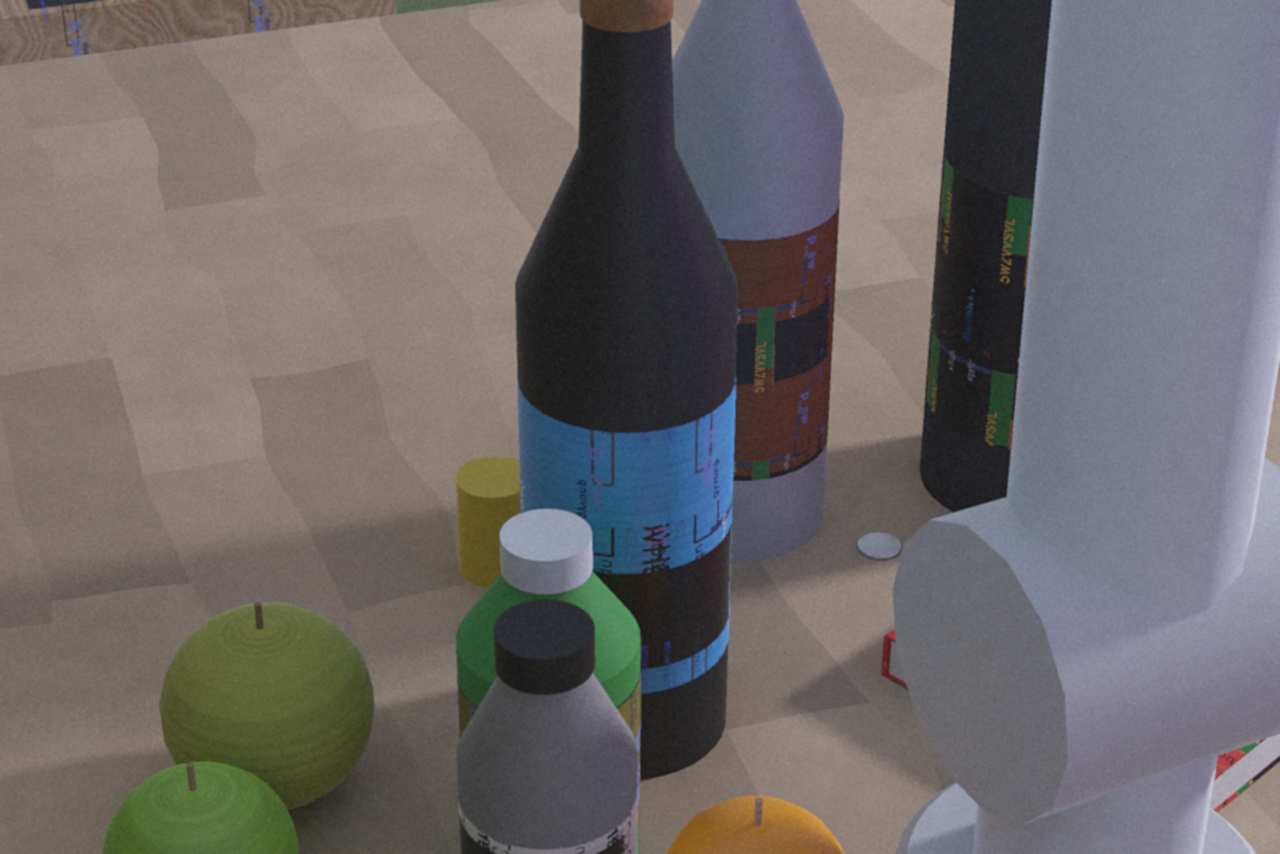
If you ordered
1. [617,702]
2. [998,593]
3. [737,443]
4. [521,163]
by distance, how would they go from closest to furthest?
[998,593]
[617,702]
[737,443]
[521,163]

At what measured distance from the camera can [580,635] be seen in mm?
723

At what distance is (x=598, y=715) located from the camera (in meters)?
0.733

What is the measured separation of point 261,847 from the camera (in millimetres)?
801

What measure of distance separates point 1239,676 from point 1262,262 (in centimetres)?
13.4

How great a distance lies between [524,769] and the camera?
0.726 m

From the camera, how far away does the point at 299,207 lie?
1.299 m

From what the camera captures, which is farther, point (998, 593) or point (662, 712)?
point (662, 712)

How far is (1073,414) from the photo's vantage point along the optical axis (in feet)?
2.253

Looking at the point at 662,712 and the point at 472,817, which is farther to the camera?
the point at 662,712

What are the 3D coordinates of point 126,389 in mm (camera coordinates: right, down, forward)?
(-238, -17, 1139)

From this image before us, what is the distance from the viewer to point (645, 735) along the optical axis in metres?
0.892

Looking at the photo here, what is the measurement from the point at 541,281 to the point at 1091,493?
0.212m

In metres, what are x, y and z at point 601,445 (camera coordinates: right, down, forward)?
(-0.013, 0.006, 0.827)

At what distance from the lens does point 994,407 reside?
3.330 ft

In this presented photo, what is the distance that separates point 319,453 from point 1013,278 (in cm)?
32.0

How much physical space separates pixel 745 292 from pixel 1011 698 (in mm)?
277
